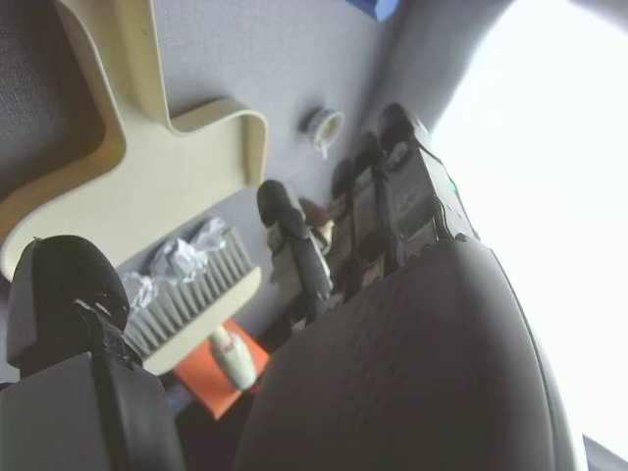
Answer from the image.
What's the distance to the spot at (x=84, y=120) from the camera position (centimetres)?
around 15.1 centimetres
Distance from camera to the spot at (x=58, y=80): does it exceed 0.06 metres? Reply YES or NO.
YES
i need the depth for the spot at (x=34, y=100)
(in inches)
around 5.1 inches
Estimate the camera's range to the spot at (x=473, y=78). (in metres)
around 0.330 metres
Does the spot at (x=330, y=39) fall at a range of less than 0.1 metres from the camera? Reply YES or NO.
NO
